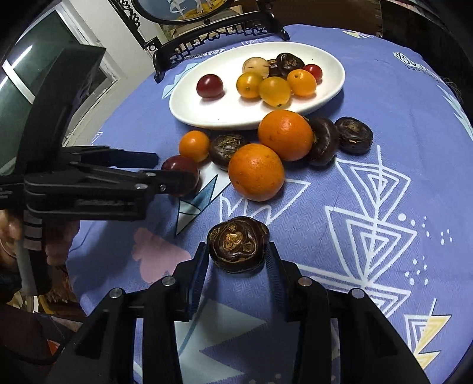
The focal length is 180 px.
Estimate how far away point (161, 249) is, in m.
0.162
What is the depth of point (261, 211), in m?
0.150
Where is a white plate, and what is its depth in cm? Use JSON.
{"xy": [227, 112], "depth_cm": 21.1}
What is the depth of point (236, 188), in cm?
14.0
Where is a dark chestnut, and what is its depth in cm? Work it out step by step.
Location: (237, 242)
Edges: (233, 218), (245, 271)
Span in pixels = √((245 - 233)² + (271 - 218)²) = 54 px
Real span ≈ 3.7 cm
Depth = focal length × real span / span in pixels = 180 × 3.7 / 54 = 12.3 cm
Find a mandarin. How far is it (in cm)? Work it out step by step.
Location: (255, 167)
Edges: (233, 154), (279, 189)
Span in pixels = √((279 - 233)² + (189 - 154)²) = 58 px
Real span ≈ 4.3 cm
Depth = focal length × real span / span in pixels = 180 × 4.3 / 58 = 13.3 cm
